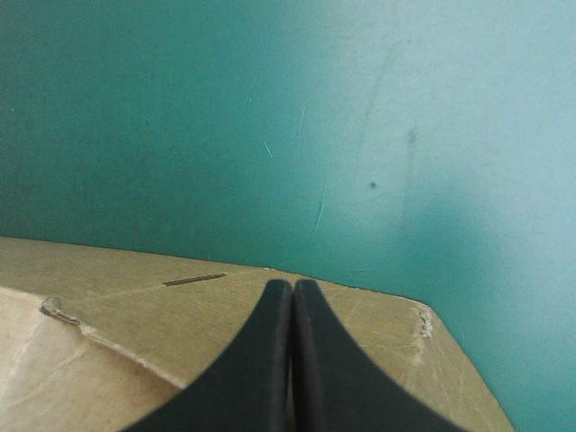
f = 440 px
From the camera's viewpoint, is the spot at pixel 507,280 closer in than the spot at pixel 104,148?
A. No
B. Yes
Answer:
B
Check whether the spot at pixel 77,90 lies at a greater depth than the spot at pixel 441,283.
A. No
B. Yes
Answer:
B
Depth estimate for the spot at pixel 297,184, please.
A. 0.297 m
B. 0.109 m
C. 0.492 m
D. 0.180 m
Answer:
A
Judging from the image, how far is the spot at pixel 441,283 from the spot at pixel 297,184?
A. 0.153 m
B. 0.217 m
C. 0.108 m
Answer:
C
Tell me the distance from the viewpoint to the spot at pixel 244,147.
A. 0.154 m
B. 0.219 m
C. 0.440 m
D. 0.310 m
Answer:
D
